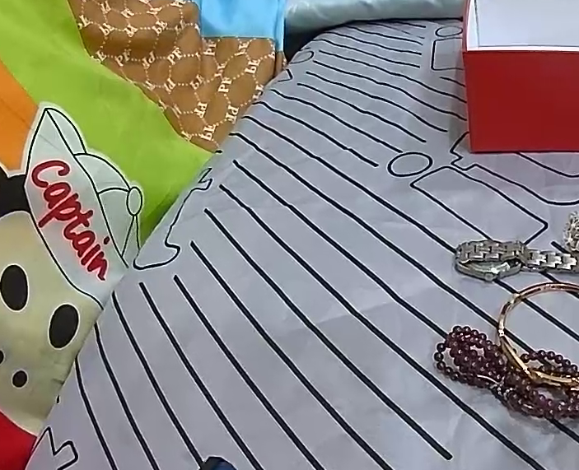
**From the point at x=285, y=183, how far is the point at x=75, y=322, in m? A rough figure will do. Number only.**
0.15

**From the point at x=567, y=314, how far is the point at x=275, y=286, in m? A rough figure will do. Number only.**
0.14

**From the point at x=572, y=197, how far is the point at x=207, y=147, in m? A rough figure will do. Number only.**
0.33

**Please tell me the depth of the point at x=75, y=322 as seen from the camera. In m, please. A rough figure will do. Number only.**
0.27

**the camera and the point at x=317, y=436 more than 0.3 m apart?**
no

